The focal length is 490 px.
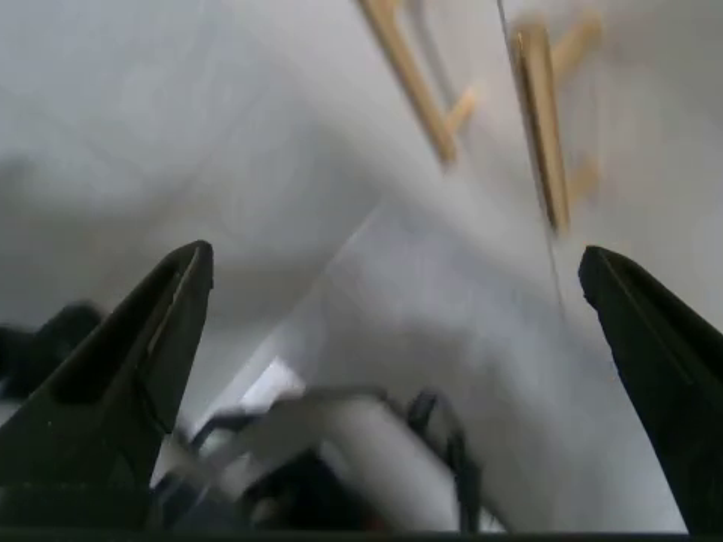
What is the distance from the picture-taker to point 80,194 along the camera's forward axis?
60.9cm

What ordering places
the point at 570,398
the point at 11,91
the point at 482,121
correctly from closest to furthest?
the point at 482,121
the point at 11,91
the point at 570,398

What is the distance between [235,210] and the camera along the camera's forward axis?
0.776 metres

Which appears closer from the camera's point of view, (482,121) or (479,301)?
(482,121)

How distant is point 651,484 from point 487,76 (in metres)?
0.677

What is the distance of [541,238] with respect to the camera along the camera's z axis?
477mm

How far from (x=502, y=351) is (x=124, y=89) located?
2.209 feet

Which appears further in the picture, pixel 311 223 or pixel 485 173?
pixel 311 223

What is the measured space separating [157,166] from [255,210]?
0.185 metres

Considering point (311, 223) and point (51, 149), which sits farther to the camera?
point (311, 223)

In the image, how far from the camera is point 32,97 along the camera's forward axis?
0.519 meters

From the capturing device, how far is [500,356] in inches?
32.77

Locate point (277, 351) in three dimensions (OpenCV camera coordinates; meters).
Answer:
(-0.172, 0.166, 1.019)

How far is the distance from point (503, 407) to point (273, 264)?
47.2 centimetres

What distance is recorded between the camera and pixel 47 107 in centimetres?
53.4

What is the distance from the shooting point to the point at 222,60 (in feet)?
2.032

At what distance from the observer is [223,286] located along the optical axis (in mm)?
866

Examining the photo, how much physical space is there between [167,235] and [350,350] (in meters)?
0.407

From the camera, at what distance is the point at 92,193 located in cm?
61.8

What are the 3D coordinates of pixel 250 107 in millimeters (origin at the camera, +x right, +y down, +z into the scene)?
(-154, -228, 685)

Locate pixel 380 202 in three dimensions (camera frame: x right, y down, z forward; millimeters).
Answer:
(38, -139, 998)

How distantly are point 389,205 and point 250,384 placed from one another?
47.1 cm

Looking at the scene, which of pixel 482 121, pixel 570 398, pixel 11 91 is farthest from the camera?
pixel 570 398
